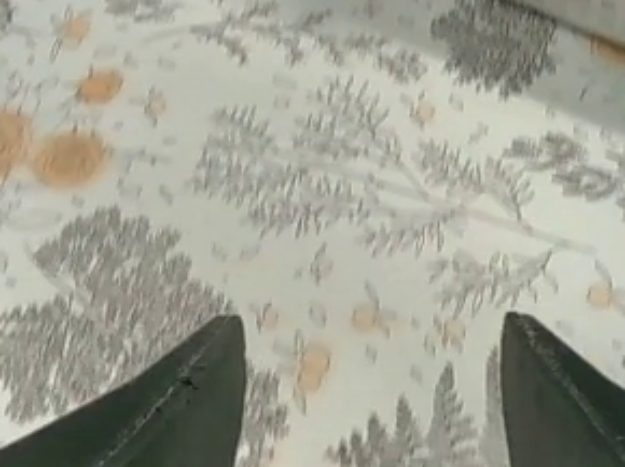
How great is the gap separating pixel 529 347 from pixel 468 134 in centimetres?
23.7

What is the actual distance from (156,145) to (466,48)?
0.142 metres

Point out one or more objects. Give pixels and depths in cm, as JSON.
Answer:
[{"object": "floral cloth", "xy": [369, 347], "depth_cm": 31.1}]

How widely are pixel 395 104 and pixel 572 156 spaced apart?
78mm

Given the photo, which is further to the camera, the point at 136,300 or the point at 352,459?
the point at 136,300

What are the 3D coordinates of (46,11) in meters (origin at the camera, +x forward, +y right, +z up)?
(0.411, -0.126, 0.105)

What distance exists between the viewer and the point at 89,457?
0.087m

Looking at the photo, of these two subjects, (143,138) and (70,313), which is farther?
(143,138)

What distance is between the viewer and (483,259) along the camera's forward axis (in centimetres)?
32.2

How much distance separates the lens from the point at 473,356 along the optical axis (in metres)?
0.305

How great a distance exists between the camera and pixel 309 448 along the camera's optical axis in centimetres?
29.7

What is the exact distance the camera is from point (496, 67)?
1.195 feet

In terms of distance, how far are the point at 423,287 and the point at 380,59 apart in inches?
4.43

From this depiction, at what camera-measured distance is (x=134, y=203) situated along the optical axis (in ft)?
1.160

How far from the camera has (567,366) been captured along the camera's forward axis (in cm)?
11.3

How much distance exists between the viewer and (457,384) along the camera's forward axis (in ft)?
0.985

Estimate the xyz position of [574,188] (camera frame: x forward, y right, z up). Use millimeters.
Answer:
(332, 105, 18)
